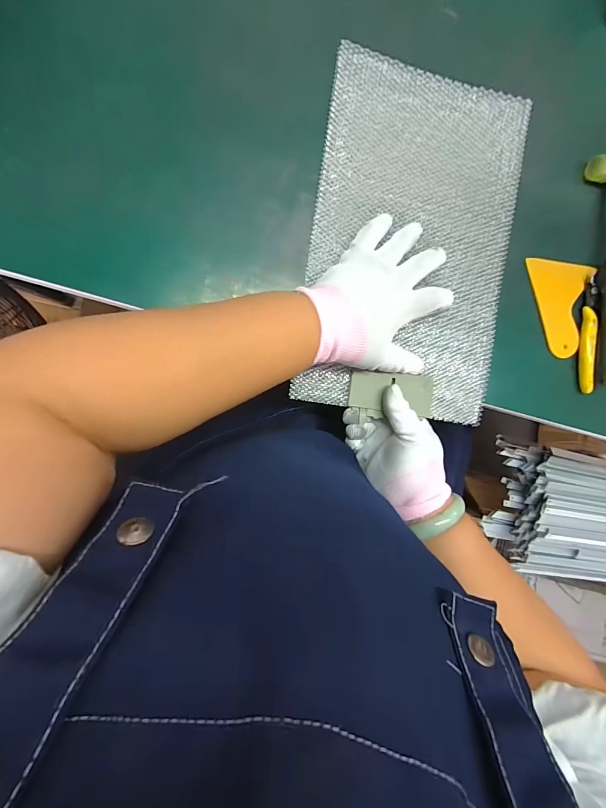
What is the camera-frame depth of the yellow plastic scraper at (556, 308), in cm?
37.7
